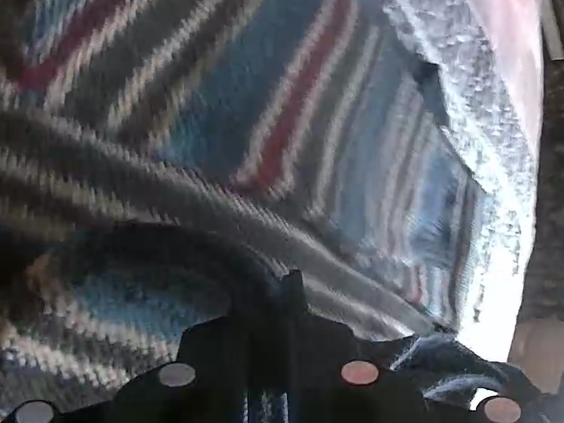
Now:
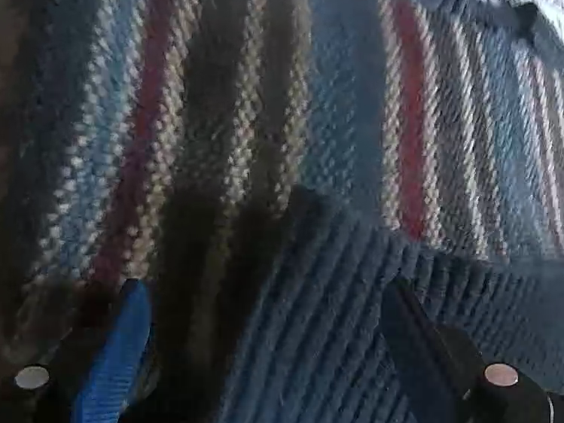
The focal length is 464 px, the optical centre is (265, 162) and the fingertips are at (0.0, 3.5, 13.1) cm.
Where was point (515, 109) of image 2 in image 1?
[387, 108]
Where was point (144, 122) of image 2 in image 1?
out of view
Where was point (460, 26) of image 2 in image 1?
[375, 34]
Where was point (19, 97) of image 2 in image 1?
out of view
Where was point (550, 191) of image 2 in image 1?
[388, 183]
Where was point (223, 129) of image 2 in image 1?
out of view
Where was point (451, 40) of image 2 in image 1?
[365, 35]
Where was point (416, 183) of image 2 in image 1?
[300, 95]
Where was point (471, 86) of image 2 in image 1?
[364, 69]
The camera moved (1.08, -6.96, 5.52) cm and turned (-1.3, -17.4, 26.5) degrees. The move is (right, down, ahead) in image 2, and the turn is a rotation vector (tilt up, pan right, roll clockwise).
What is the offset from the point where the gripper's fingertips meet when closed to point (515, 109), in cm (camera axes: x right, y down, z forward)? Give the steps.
Same point in image 1: (387, 108)
Lens distortion: large, but it mostly cancels out here
Without the rotation = (387, 108) rotated by (1.3, 17.4, -26.5) degrees = (504, 0)
Shift in y = 0 - 109 = -109 px
Pixels from centre = 0 - 162 = -162 px
Depth = (focal length * move down - pixels from centre * move ahead) / shift = (464 * (-6.96) - (-162) * 5.52) / (-109) = (-3229.44 - (-894.24)) / (-109) = -2335.2 / (-109) = 21.4 cm
Right of the camera: about 12.9 cm
Down from the camera: about -2.7 cm
Offset = (right, down, depth) - fingertips = (12.9, -2.7, 21.4) - (0.0, 3.5, 13.1) = (12.9, -6.2, 8.3) cm
Would closing now pinch that exact spot? no
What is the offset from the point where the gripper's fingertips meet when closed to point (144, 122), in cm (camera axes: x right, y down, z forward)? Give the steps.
Same point in image 1: out of view, so can't triangulate
Depth: about 13.9 cm
Right of the camera = (x - centre x) * depth / focal length = (144 - 265) * 13.9 / 464 = -3.6 cm
Down from the camera = (y - centre y) * depth / focal length = (122 - 162) * 13.9 / 464 = -1.2 cm
Offset = (right, down, depth) - fingertips = (-3.6, -1.2, 13.9) - (0.0, 3.5, 13.1) = (-3.6, -4.7, 0.8) cm
Would closing now pinch that exact spot? no
